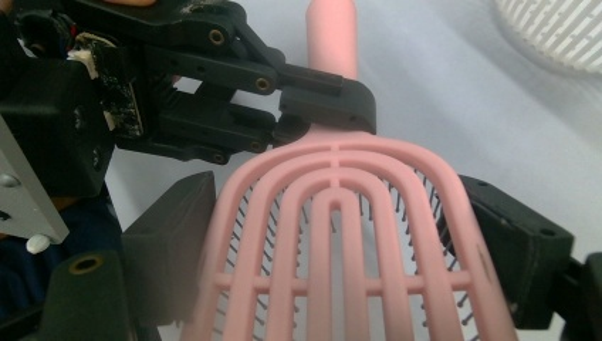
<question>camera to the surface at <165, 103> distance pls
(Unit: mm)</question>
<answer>The surface at <165, 103> sits about 135mm away.</answer>
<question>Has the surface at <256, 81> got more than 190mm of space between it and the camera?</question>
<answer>No.</answer>
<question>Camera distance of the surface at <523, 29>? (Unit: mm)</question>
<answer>Close to 198mm.</answer>
